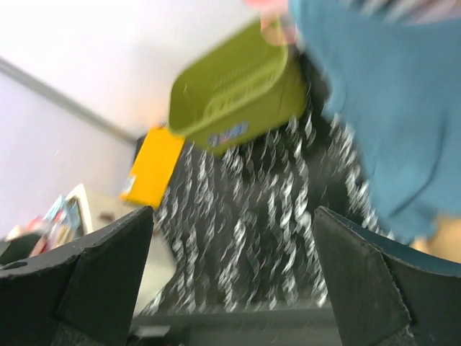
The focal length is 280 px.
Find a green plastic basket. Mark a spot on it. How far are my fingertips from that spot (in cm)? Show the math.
Where the fingertips would meet: at (229, 212), depth ≈ 14.9 cm
Green plastic basket: at (243, 89), depth ≈ 90.9 cm
Ahead = object depth - fingertip depth = 90.9 - 14.9 = 76.0 cm
Right of the fingertips ≈ 3.6 cm
Down from the fingertips ≈ -29.8 cm
Total distance = √(ahead² + right² + down²) = √(76.0² + 3.6² + (-29.8)²) = 81.7 cm
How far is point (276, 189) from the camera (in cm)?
70.3
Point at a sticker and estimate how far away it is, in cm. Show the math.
Location: (215, 140)
Edge pixels: (208, 142), (248, 126)
Size in pixels = √((248 - 208)² + (142 - 126)²) = 43 px
True size ≈ 12.0 cm
Depth = focal length · true size / size in pixels = 280 · 12.0 / 43 = 78.1 cm
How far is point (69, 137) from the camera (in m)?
1.01
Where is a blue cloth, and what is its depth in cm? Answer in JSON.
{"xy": [394, 73], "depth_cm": 31.2}
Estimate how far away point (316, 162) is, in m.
0.67
